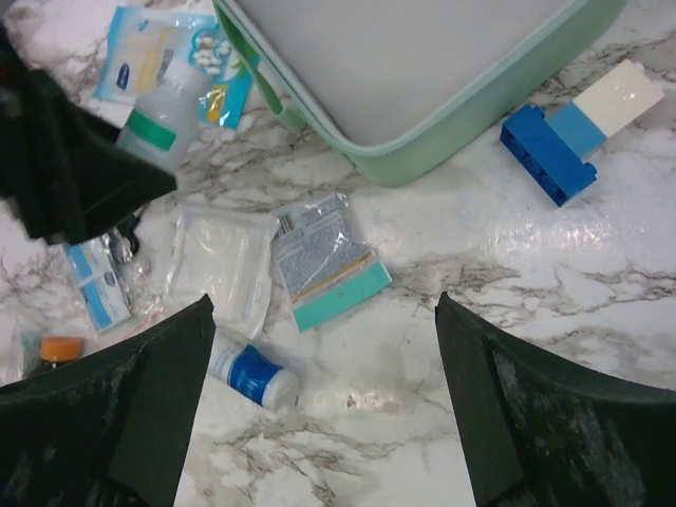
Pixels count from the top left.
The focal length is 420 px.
Pixel (355,67) — depth (inches)? Digits only. 12.7
What's the straight distance from pixel (115,184) over to pixel (390,237) (inches)? Digits only. 7.4
What's farther from the viewpoint: pixel (115,184) or pixel (416,249)? pixel (416,249)
What distance separates pixel (637,76) from the camera (inches)? Digits only. 9.5
Quick check: how far is pixel (416,249) from pixel (355,67) (inches)? Digits only. 5.9
Which is farther out, pixel (390,237) or pixel (160,444)? pixel (390,237)
depth from camera for pixel (145,299)
In inches, please. Digits only. 14.8
